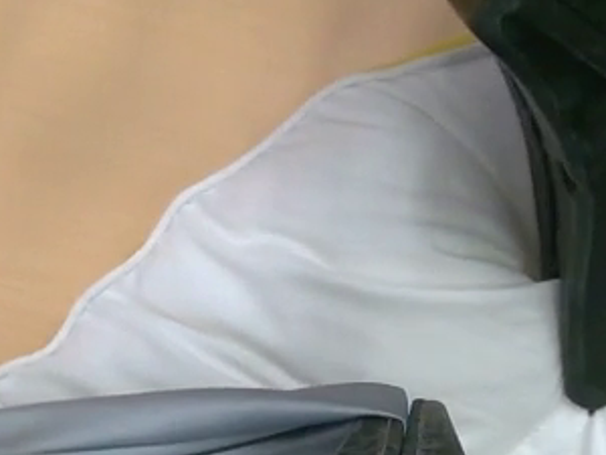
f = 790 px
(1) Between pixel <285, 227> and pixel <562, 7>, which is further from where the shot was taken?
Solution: pixel <285, 227>
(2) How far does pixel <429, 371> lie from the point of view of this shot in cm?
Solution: approx. 20.0 centimetres
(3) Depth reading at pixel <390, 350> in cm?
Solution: approx. 20.4 centimetres
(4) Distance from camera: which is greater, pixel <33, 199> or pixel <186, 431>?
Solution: pixel <33, 199>
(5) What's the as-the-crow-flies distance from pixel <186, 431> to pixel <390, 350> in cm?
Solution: approx. 5.5 centimetres
